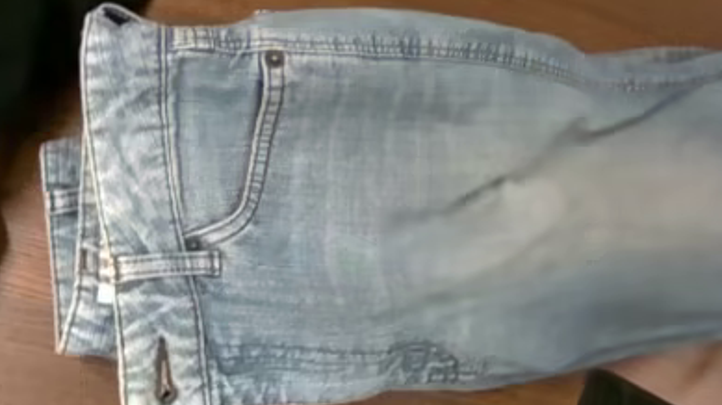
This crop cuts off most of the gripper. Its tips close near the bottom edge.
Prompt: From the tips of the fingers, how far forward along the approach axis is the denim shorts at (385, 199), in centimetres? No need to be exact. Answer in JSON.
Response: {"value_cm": 22}

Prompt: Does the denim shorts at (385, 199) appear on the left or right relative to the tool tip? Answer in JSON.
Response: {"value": "right"}

